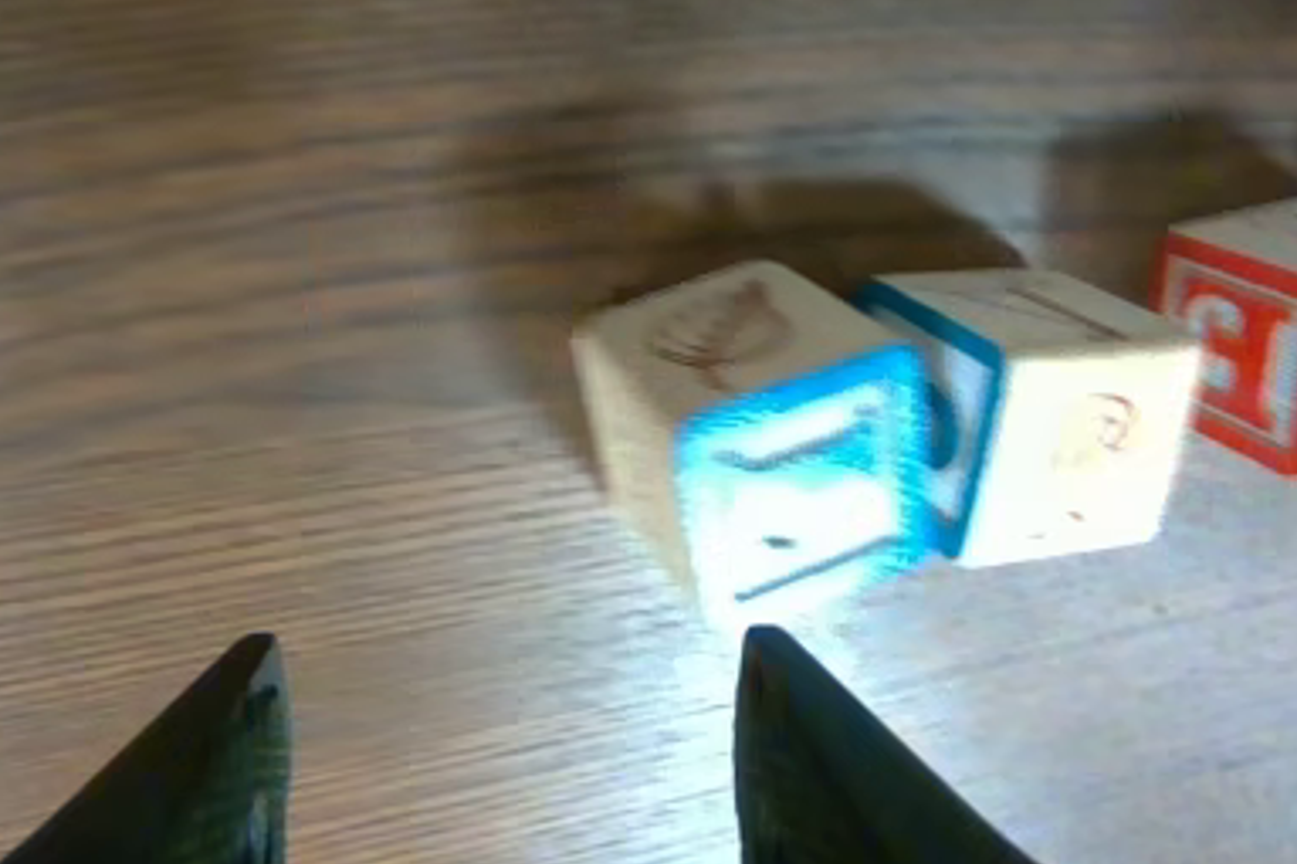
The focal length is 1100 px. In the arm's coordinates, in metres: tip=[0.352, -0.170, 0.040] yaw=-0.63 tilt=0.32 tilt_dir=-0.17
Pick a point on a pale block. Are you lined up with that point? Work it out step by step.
Pale block: pixel (1065, 367)
Where the gripper would land: (401, 443)
Error right in the picture ≈ 0.073 m
Error up in the picture ≈ 0.015 m
Picture right, in the arm's axes = (cos(yaw), sin(yaw)) = (cos(-0.63), sin(-0.63)) = (0.808, -0.589)
Picture up, in the arm's axes = (-sin(yaw), cos(yaw)) = (0.589, 0.808)
Move = error right × picture right + error up × picture up = 0.073 × (0.808, -0.589) + 0.015 × (0.589, 0.808) = (0.068, -0.031) m
Goal = tip + move = (0.352, -0.170) + (0.068, -0.031) = (0.420, -0.201) m
Length of the move = √(0.068² + (-0.031)²) = 0.075 m
Lined up (within 0.02 m)? 0.075 ≥ 0.02, so no
